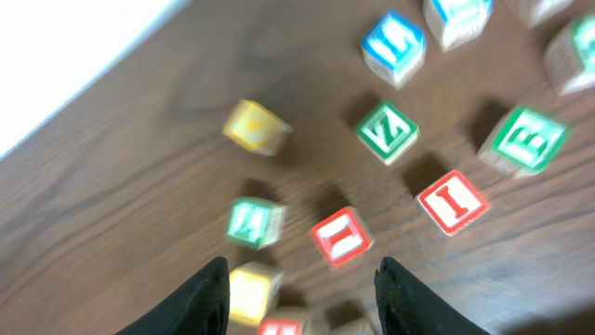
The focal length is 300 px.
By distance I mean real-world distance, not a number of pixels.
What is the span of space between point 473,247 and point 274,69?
205 mm

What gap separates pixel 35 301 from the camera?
31.6cm

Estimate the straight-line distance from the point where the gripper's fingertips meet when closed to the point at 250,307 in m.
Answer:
0.14

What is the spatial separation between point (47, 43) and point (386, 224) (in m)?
0.34

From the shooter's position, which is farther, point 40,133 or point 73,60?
point 40,133

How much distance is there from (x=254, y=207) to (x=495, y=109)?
7.16 inches

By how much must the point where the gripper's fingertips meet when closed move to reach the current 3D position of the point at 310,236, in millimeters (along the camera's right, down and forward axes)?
(10, 20, 140)

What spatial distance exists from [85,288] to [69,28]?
0.25m

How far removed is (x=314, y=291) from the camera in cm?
23.0

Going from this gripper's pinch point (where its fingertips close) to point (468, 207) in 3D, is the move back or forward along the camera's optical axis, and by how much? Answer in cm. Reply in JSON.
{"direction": "forward", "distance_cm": 8.3}

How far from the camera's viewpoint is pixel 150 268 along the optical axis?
0.909 ft

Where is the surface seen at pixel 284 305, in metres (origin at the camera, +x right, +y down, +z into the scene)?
(-0.012, 0.108, 0.236)

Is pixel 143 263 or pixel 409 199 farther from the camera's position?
pixel 143 263

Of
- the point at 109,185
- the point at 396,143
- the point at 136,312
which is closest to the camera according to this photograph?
the point at 396,143

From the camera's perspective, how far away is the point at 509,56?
0.680 feet

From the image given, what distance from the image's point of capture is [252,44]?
0.887ft

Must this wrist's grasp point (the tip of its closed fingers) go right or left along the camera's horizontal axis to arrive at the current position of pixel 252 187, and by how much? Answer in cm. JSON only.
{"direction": "left", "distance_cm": 3.9}

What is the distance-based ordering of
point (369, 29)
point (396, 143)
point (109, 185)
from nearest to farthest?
point (396, 143), point (369, 29), point (109, 185)

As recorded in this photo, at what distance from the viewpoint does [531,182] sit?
0.20 m

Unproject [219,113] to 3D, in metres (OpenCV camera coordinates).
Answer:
(-0.072, -0.049, 0.273)

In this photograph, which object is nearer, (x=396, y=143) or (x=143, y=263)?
(x=396, y=143)

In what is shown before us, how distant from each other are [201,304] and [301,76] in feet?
0.69

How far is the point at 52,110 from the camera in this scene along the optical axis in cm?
34.1

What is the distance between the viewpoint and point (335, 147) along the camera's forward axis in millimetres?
238

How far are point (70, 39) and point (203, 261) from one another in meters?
0.24

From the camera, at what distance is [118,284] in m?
0.29

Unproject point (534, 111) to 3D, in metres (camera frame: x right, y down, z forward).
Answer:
(0.157, -0.038, 0.199)
